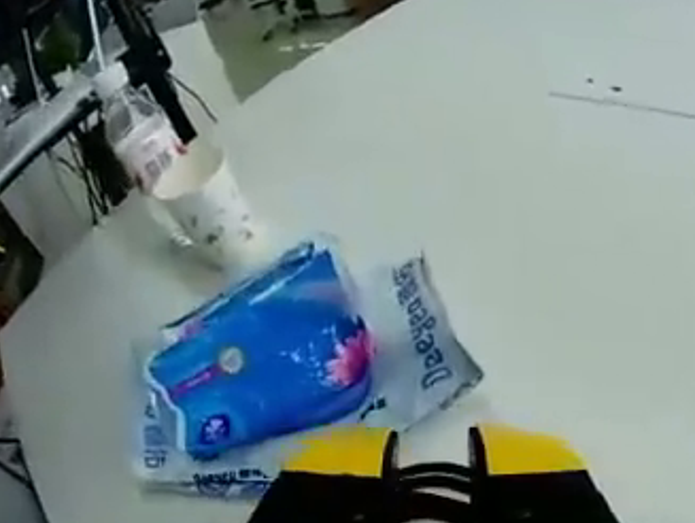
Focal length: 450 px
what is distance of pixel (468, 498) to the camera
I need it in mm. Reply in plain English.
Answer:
The distance between the lens and pixel (468, 498) is 180 millimeters.
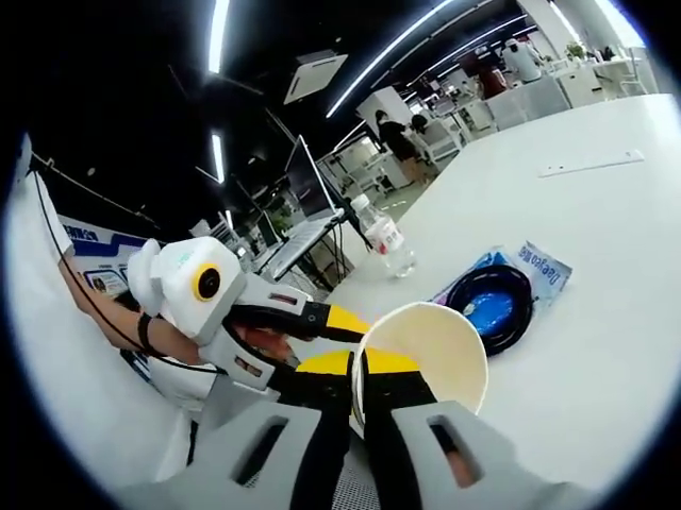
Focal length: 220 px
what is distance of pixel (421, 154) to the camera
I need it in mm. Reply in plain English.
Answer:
The distance between the lens and pixel (421, 154) is 3460 millimeters.
